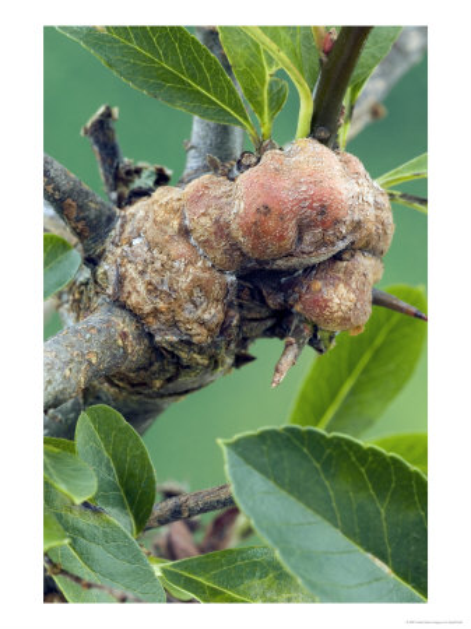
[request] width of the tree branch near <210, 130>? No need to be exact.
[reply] 0.01 m
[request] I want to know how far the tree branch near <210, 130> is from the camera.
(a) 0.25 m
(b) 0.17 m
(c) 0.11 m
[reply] a
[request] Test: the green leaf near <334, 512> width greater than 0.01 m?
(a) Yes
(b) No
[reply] a
